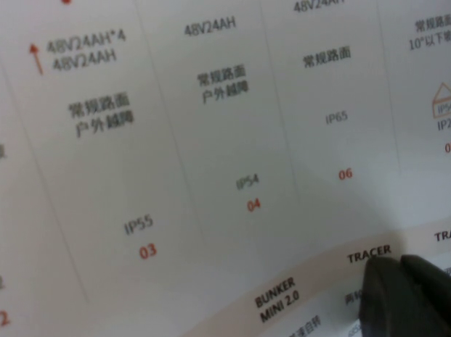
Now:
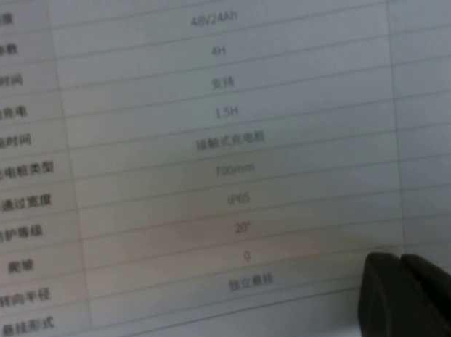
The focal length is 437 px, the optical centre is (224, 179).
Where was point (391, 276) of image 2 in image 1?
on the gripper
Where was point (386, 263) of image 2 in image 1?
on the gripper
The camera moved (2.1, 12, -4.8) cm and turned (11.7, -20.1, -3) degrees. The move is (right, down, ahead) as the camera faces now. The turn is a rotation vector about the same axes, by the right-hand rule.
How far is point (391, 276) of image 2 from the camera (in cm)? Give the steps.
Match in image 1: it moves with the camera, so can't triangulate
Depth by eye ≈ 9.8 cm
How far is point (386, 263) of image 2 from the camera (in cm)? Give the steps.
Match in image 1: it moves with the camera, so can't triangulate
Depth by eye ≈ 10.4 cm
